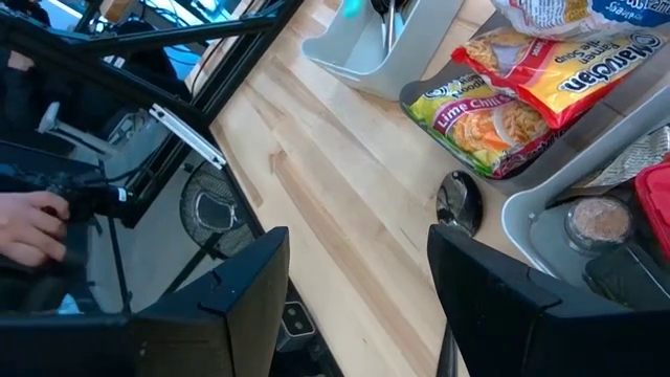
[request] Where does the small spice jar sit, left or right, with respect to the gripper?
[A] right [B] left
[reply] A
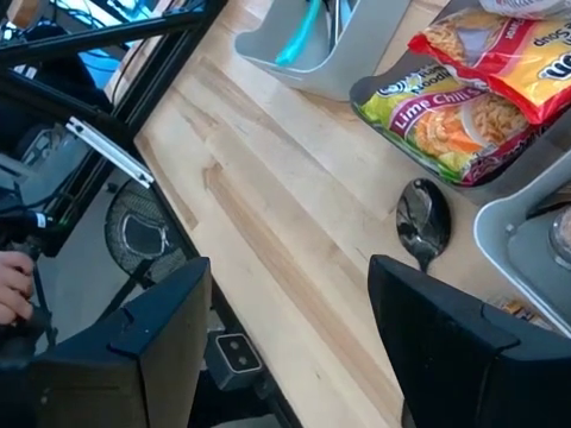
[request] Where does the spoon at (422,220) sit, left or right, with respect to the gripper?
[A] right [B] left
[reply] A
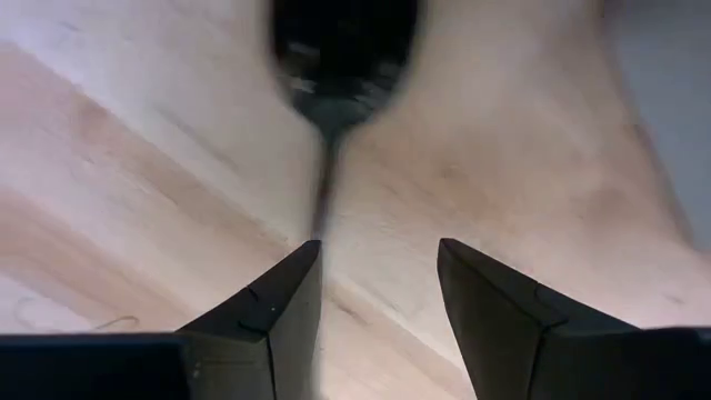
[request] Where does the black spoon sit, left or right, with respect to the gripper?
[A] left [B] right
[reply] A
